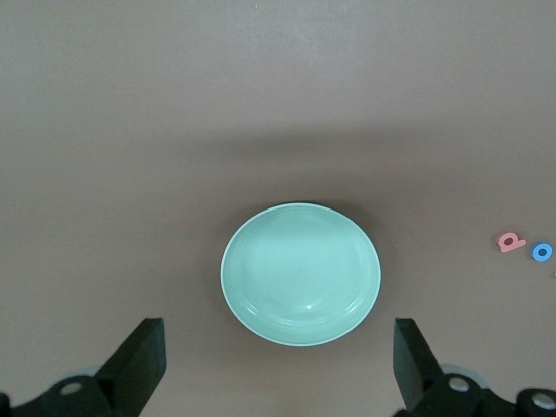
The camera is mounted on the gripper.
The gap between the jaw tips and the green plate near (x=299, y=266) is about 13 inches.
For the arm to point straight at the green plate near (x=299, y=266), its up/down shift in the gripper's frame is 3 inches down.
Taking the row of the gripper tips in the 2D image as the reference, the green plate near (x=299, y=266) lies above it.
